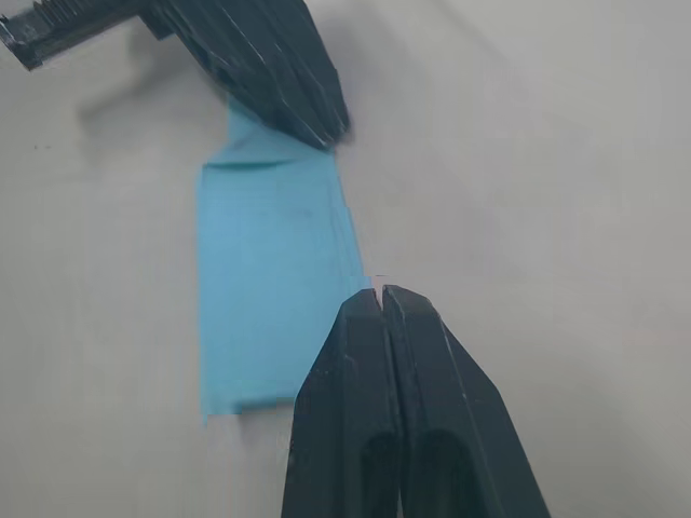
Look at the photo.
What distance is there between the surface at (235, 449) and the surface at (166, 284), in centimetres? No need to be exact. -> approximately 5 cm
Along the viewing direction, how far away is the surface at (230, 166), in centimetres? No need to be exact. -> approximately 13 cm
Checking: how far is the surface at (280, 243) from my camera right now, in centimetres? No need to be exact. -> approximately 12 cm
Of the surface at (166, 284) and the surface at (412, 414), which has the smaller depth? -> the surface at (412, 414)
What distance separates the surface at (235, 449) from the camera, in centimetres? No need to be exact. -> approximately 9 cm
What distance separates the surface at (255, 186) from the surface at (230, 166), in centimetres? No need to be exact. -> approximately 1 cm
